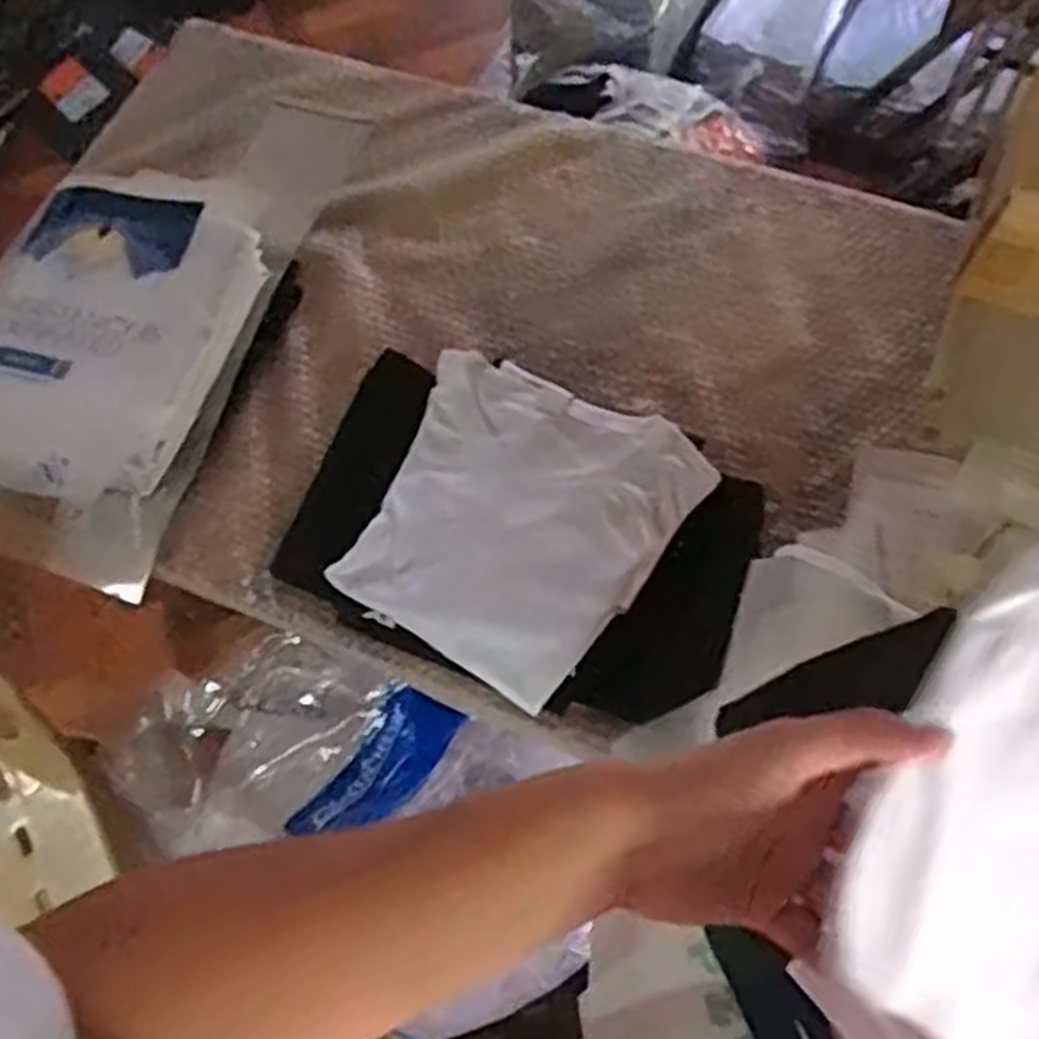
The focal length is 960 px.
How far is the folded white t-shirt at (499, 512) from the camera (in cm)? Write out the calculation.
Edge pixels: (658, 414), (486, 684)
Actual span ~ 26.6 cm
Span in the image = sqrt((658 - 486)**2 + (684 - 414)**2) = 320 px
Depth = focal length * actual span / span in the image = 960 * 26.6 / 320 = 79.8 cm
